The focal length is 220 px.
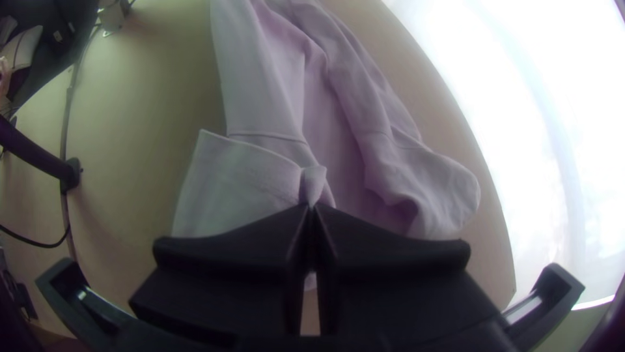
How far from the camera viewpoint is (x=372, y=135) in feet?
0.912

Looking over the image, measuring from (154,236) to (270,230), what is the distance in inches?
9.15

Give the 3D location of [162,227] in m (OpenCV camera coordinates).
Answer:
(-0.176, 0.091, 0.207)

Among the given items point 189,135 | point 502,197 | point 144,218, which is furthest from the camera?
point 502,197

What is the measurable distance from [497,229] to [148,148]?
64.6cm

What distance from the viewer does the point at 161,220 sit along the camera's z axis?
0.688 feet

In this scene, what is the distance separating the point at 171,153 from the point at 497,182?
68.4cm

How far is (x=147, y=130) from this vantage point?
240 millimetres

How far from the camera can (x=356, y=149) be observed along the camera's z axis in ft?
0.999

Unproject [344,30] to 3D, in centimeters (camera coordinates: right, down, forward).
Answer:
(6.2, -23.9, 40.2)

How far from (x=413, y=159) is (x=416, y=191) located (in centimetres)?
6.0

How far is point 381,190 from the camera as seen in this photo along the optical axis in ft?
0.795

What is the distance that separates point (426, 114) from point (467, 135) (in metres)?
0.127

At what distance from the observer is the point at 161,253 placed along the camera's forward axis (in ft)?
0.119

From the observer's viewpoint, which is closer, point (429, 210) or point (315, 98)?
point (429, 210)

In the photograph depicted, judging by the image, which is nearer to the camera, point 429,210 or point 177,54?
point 429,210

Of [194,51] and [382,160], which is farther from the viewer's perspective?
[194,51]

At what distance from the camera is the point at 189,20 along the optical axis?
32.2 centimetres

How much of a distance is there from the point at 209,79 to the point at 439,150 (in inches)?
15.56

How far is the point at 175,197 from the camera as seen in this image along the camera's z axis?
0.225 metres

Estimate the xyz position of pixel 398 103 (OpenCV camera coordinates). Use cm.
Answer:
(14.9, -7.9, 36.5)

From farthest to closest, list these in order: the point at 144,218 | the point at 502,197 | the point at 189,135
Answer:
the point at 502,197 > the point at 189,135 > the point at 144,218

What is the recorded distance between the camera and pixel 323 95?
1.034ft
